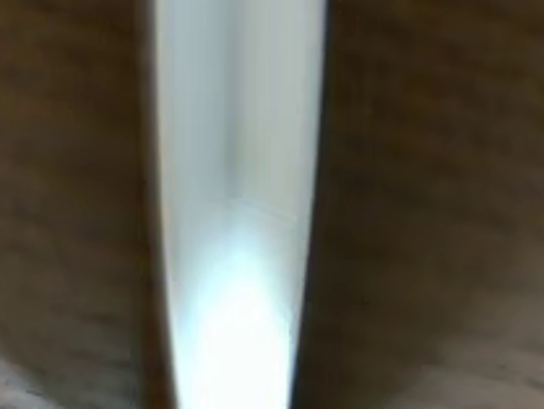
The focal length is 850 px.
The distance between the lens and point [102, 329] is 77 millimetres.
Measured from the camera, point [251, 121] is 65 millimetres away.
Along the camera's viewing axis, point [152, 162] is 68 millimetres out.
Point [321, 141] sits 68 millimetres from the camera.
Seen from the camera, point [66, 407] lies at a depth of 82 millimetres.
